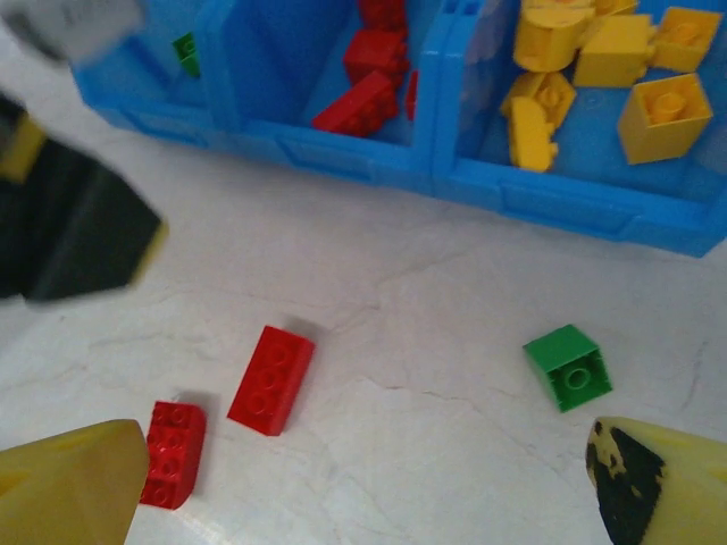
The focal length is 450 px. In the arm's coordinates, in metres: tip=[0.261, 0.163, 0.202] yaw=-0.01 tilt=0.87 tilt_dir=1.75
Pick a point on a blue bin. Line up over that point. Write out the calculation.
Blue bin: pixel (342, 153)
Where the gripper would land: (434, 453)
Gap right in the picture ≈ -0.042 m
Gap up in the picture ≈ 0.181 m
Picture right, in the arm's axes = (cos(yaw), sin(yaw)) = (cos(-0.01), sin(-0.01)) = (1.000, -0.010)
Picture up, in the arm's axes = (-sin(yaw), cos(yaw)) = (0.010, 1.000)
Move = gap right × picture right + gap up × picture up = -0.042 × (1.000, -0.010) + 0.181 × (0.010, 1.000) = (-0.040, 0.181) m
Goal = tip + move = (0.261, 0.163) + (-0.040, 0.181) = (0.221, 0.344) m
Distance to move = √((-0.040)² + 0.181²) = 0.185 m
Lined up before the move (within 0.02 m)? 0.185 ≥ 0.02, so no
